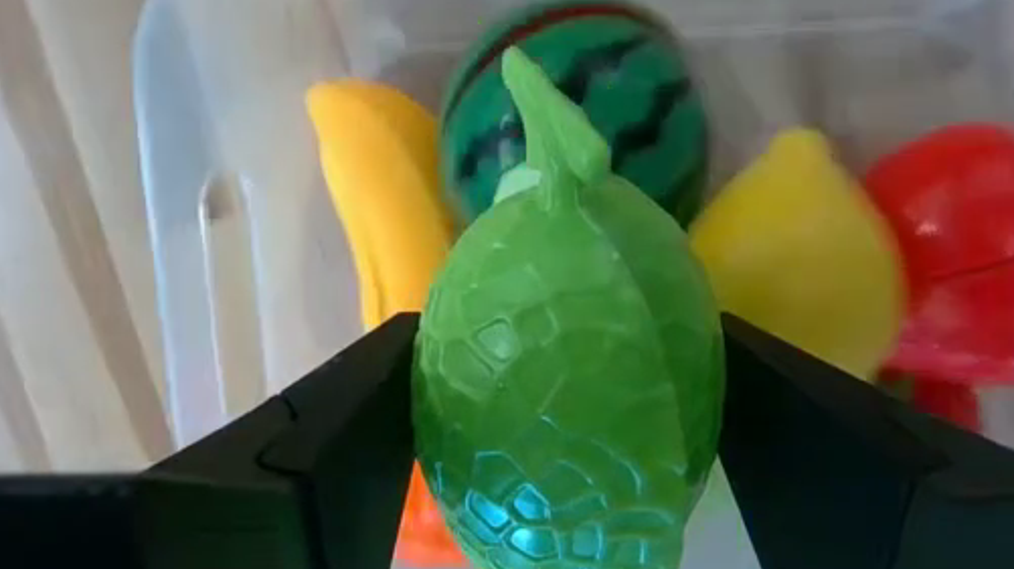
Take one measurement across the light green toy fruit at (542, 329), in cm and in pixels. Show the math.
Physical span ≈ 4.0 cm
Endpoints: (432, 295), (722, 386)
Span in the image = sqrt((722 - 432)^2 + (386 - 295)^2) = 304 px
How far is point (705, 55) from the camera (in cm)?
18.4
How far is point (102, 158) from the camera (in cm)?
20.3
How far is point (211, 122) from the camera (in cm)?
19.8
